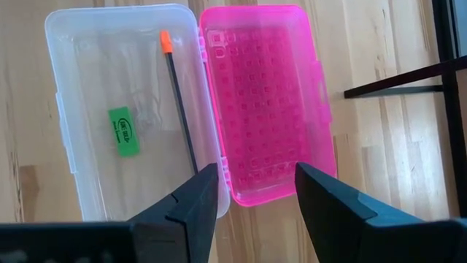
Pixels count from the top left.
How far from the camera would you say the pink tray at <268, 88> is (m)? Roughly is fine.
About 0.30 m
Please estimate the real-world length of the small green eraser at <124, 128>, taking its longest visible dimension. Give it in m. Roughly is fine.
About 0.05 m
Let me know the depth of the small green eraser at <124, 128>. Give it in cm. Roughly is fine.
About 24 cm
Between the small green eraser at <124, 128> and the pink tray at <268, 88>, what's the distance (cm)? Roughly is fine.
About 17 cm
